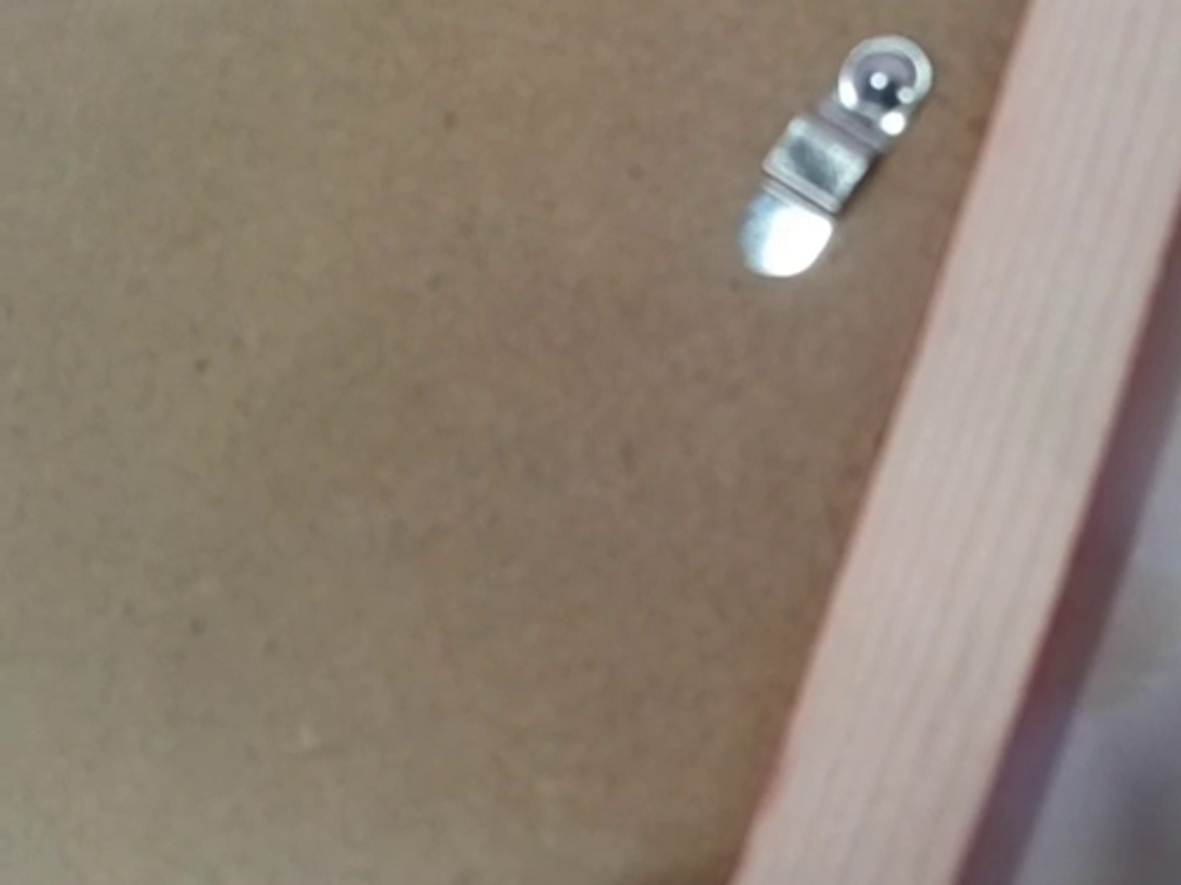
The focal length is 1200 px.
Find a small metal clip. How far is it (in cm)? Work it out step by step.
Pixel: (827, 151)
Opposite edges: (751, 268), (905, 41)
Size in the image = √((905 − 751)² + (268 − 41)²) = 274 px
Real size ≈ 2.6 cm
Depth = focal length × real size ÷ size in the image = 1200 × 2.6 ÷ 274 = 11.4 cm
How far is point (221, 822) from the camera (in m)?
0.108
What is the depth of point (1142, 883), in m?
0.094
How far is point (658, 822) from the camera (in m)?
0.102
